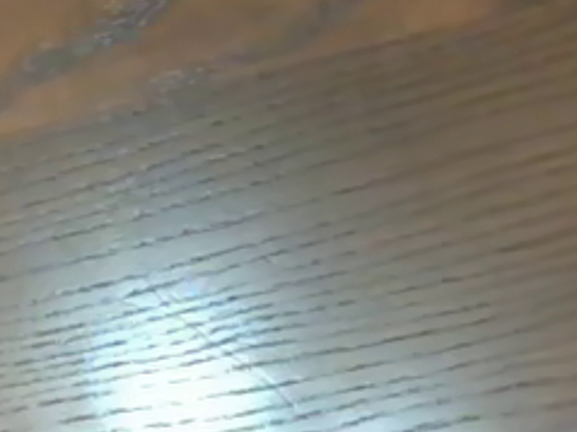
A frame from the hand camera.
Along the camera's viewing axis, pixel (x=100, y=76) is 182 mm out.
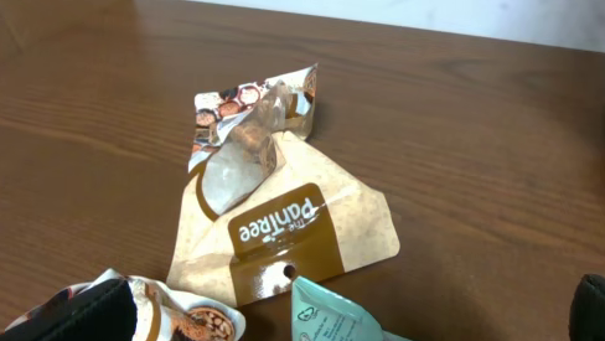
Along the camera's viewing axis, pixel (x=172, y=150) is 375 mm out.
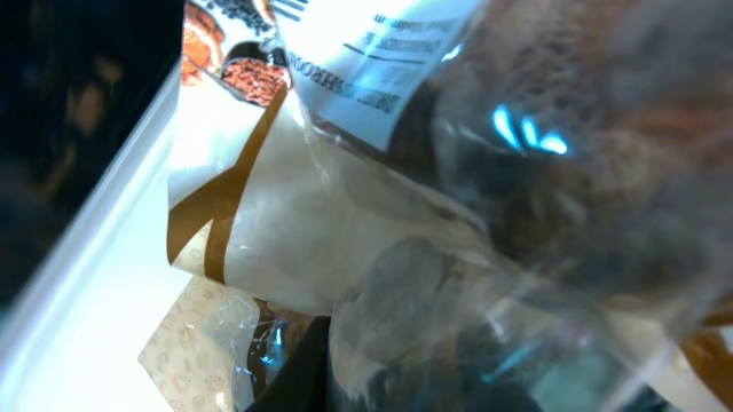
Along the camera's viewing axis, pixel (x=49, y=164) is 384 mm out.
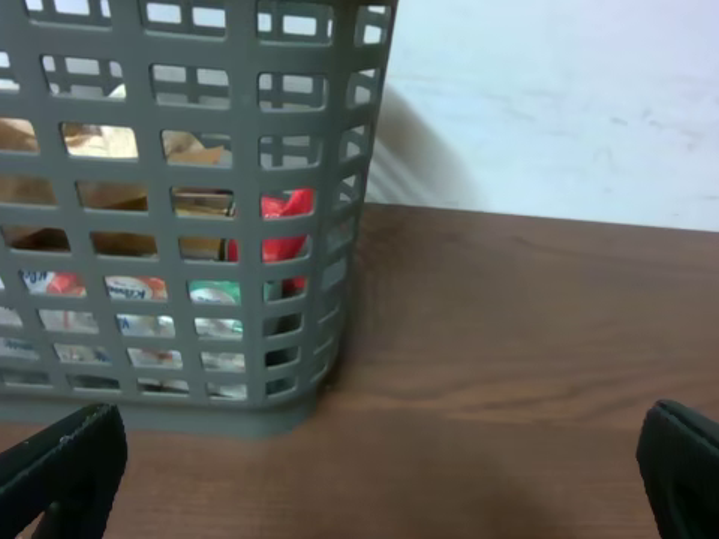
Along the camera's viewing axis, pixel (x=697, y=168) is 571 mm out.
